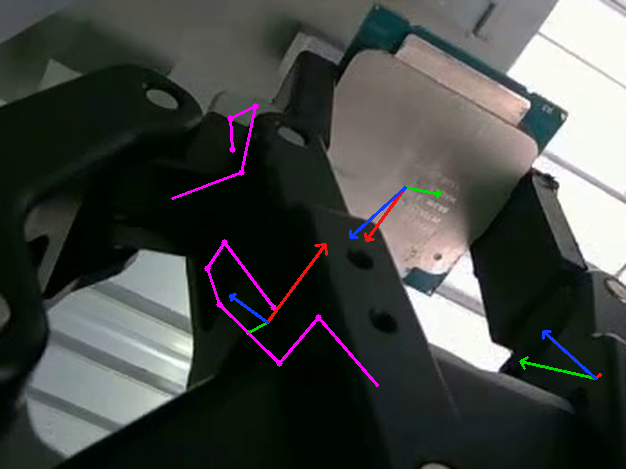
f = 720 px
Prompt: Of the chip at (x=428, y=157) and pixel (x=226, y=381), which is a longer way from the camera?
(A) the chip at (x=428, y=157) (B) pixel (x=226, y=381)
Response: (A) the chip at (x=428, y=157)

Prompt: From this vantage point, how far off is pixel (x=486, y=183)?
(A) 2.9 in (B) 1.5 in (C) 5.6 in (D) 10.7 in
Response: (C) 5.6 in

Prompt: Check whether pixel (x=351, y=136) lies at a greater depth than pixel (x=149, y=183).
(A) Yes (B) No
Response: (A) Yes

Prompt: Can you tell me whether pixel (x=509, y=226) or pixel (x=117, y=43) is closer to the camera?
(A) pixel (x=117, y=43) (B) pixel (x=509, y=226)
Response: (B) pixel (x=509, y=226)

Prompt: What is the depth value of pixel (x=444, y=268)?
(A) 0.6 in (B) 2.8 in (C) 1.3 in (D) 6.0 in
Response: (D) 6.0 in

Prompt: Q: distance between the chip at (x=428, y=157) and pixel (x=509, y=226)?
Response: 0.8 in

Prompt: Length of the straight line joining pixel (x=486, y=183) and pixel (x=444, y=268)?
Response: 0.9 in

